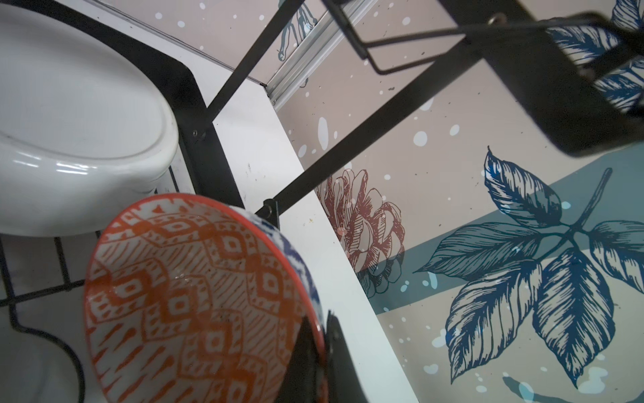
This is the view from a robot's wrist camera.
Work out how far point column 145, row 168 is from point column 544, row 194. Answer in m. 0.454
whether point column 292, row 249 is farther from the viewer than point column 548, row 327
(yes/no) No.
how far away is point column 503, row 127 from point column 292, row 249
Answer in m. 0.387
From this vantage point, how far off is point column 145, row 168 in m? 0.129
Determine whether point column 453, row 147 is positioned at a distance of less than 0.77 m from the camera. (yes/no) Yes.
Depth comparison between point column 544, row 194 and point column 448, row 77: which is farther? point column 544, row 194
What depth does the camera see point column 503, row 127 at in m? 0.332
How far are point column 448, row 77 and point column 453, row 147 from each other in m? 0.311
